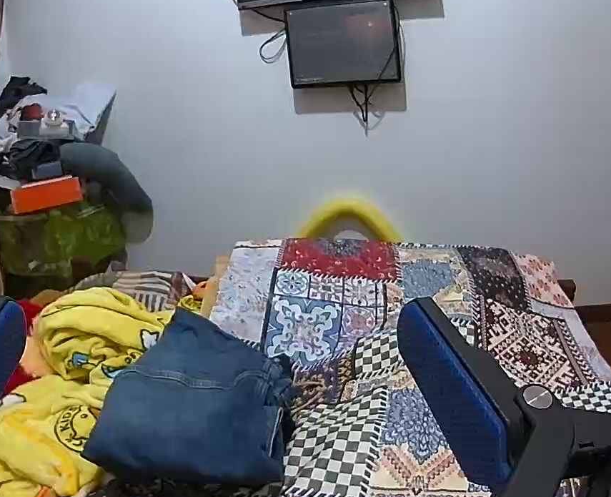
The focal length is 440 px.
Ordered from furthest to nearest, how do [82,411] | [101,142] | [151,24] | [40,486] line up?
[101,142], [151,24], [82,411], [40,486]

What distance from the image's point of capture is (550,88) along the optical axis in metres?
1.35

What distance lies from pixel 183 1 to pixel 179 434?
1.61m

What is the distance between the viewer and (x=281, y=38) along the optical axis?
4.875 feet

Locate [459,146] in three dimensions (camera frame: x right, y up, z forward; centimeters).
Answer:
(57.1, 34.1, 150.5)

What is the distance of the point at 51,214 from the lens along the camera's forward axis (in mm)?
1441

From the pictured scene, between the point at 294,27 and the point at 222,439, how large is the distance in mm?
1353

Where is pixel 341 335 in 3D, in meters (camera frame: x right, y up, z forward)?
(0.068, -0.158, 0.794)

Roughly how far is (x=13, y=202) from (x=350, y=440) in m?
1.43

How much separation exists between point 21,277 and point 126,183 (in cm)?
62.9

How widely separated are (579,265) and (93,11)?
235.1 cm

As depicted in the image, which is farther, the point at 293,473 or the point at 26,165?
the point at 26,165

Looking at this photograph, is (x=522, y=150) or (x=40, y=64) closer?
(x=522, y=150)

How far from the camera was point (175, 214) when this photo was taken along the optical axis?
184.8 centimetres

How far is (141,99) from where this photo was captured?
1.69 meters

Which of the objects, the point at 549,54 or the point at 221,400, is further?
the point at 549,54

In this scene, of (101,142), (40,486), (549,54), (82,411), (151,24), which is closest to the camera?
(40,486)

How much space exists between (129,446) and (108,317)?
0.961 feet

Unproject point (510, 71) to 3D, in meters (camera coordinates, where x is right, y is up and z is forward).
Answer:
(0.763, 0.578, 1.365)

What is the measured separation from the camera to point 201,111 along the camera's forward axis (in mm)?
1657

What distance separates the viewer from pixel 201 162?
5.699 feet

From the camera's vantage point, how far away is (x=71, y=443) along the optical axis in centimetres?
50.8

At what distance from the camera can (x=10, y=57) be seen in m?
1.75
